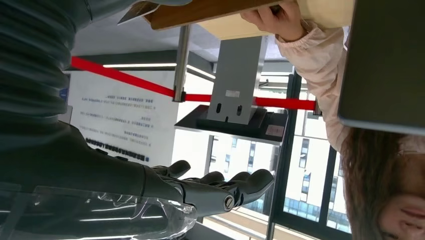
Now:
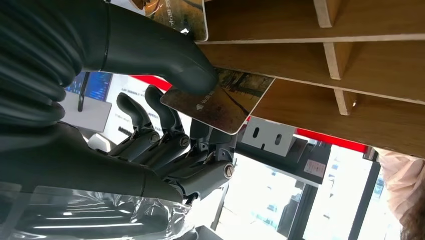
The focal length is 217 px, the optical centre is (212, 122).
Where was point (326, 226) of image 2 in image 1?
[302, 196]
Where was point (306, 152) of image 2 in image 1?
[266, 119]
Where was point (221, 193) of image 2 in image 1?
hidden
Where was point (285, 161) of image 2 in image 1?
[249, 129]
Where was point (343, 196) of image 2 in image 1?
[312, 165]
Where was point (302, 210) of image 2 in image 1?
[279, 185]
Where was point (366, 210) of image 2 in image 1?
[333, 174]
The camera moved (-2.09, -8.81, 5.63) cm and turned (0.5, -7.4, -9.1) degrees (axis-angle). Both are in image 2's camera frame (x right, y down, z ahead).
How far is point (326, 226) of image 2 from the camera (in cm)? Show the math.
Same point in image 1: (302, 196)
Lens distortion: small
Without the rotation = (302, 196) rotated by (-0.5, 7.4, 9.1) degrees = (323, 219)
Parallax in y = 219 - 226 = -7 px, too small to triangulate
Estimated depth ~ 312.7 cm
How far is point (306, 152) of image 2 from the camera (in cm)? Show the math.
Same point in image 1: (266, 119)
Lens distortion: small
Without the rotation = (266, 119) rotated by (-0.5, 7.4, 9.1) degrees = (296, 132)
Parallax in y = 132 - 152 = -20 px
Pixels from centre = 132 - 122 = 10 px
Depth = (focal length * move down - pixels from centre * move ahead) / parallax = (217 * (-8.81) - 10 * 5.63) / (-20) = (-1911.77 - 56.3) / (-20) = -1968.07 / (-20) = 98.4 cm
